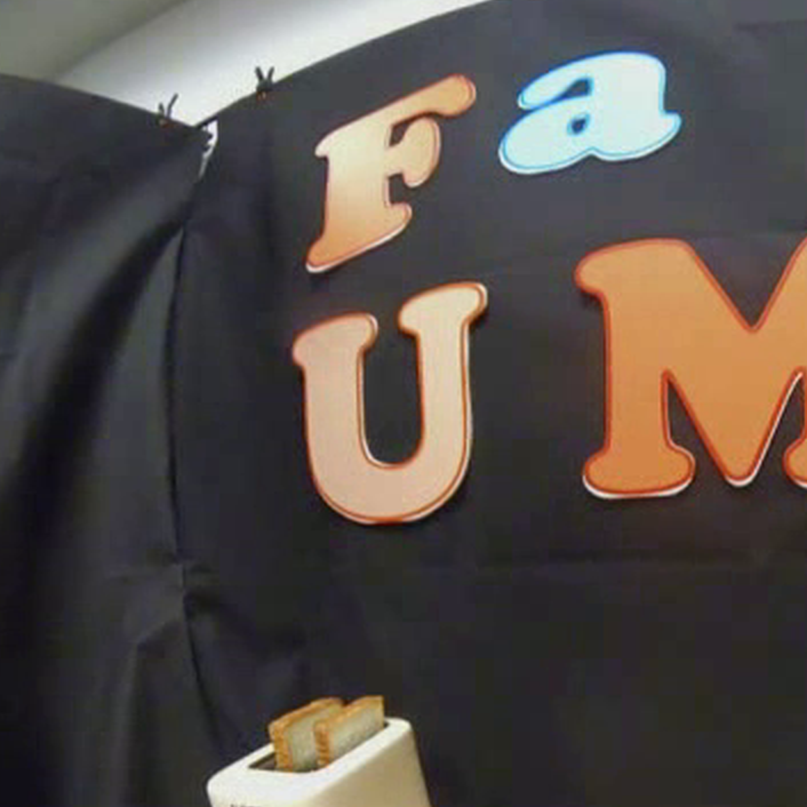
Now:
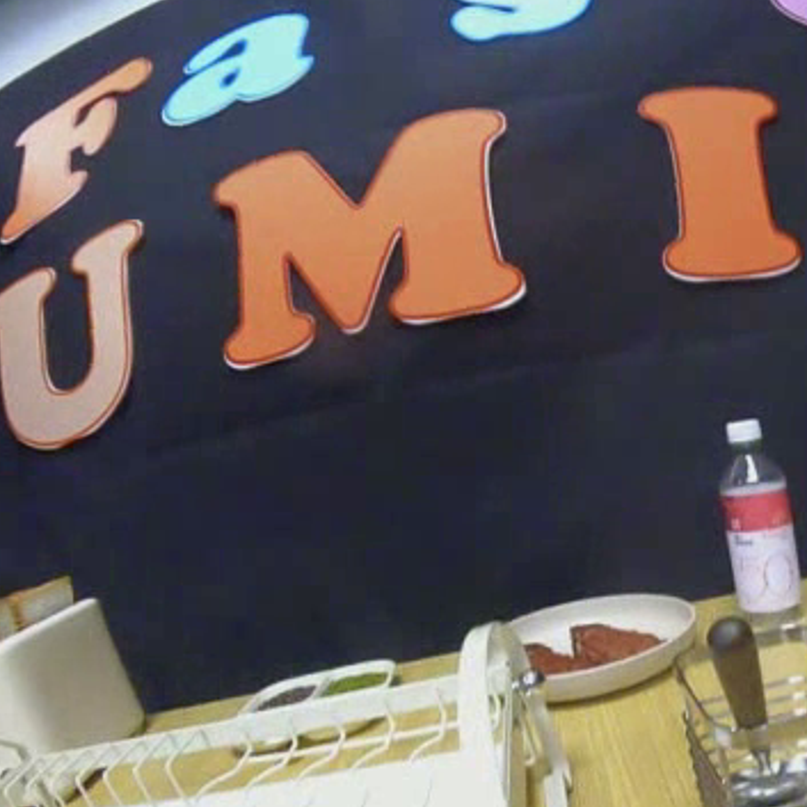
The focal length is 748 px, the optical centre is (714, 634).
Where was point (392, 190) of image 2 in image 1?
[793, 317]
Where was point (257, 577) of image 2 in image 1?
[584, 720]
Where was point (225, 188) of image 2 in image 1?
[589, 269]
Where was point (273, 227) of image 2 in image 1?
[648, 332]
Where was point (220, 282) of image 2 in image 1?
[581, 385]
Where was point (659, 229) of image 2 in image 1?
out of view
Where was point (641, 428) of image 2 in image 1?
out of view
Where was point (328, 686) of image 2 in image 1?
out of view
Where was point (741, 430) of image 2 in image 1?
out of view
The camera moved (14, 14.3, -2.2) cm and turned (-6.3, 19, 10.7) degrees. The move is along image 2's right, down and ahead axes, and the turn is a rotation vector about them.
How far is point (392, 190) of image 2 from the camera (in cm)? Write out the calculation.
In image 1: (793, 317)
Lens distortion: too large to triangulate
Depth by eye ≈ 61.2 cm
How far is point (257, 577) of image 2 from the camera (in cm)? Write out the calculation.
In image 1: (584, 720)
Lens distortion: too large to triangulate
Depth by eye ≈ 72.2 cm
